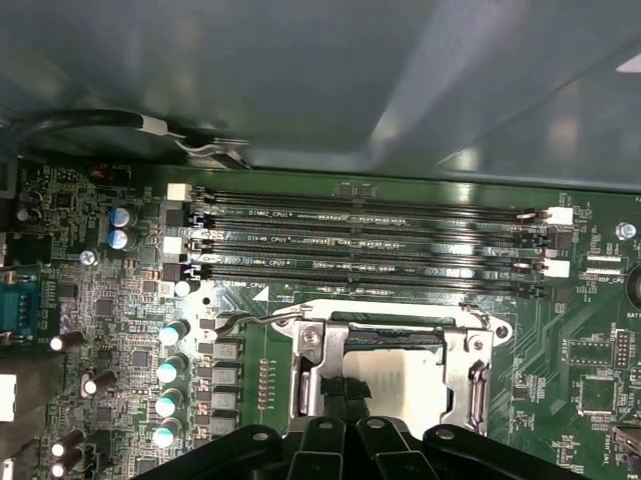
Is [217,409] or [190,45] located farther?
[217,409]

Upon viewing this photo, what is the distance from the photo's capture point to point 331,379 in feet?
0.531

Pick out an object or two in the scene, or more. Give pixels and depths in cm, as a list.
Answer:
- cpu [406,376]: 16.4 cm

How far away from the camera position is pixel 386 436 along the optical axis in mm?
111

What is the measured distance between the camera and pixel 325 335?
0.165 m

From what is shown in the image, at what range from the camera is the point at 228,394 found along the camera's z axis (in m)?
0.164

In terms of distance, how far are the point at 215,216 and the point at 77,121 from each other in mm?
66

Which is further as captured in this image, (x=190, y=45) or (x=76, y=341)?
(x=76, y=341)

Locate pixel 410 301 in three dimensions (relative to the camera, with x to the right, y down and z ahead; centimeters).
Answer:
(3.9, 2.4, 17.1)

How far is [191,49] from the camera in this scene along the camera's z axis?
0.263 ft

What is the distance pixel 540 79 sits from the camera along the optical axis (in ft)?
0.245

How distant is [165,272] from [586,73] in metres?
0.140

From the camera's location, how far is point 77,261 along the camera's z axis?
0.169 metres

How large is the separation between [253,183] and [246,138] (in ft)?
0.095

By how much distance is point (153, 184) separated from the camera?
6.68 inches

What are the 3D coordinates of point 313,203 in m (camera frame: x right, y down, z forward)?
(-0.002, -0.018, 0.169)

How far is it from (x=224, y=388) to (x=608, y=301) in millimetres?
172
